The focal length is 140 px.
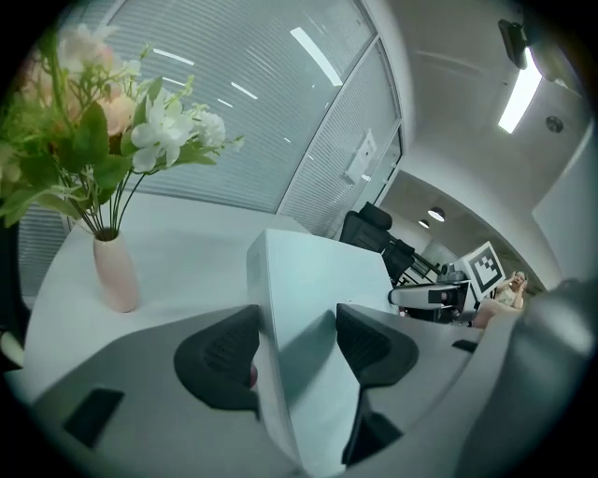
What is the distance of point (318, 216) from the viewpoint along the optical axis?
134.8 cm

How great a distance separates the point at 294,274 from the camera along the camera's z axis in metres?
0.10

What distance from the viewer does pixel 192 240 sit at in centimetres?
35.4

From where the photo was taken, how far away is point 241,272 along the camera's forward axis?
1.152ft

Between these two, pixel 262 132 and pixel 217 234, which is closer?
pixel 217 234

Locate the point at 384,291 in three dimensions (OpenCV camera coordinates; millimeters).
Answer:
(109, 69, 157)

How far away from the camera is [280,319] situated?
0.09m

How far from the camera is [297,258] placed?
0.360ft

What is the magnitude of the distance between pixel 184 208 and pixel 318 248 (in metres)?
0.58

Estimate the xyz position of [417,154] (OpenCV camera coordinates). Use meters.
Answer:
(2.291, -1.603, 2.026)

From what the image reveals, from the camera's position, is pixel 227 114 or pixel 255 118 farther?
pixel 255 118

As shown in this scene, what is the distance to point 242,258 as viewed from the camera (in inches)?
15.80

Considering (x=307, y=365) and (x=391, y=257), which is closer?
(x=307, y=365)

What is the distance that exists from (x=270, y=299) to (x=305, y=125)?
35.99 inches

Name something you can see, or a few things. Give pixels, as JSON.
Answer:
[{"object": "ceiling strips", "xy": [520, 89]}]

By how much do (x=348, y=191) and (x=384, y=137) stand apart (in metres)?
0.83

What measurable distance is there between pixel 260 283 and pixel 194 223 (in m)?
0.46

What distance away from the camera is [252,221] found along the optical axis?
65.8 centimetres
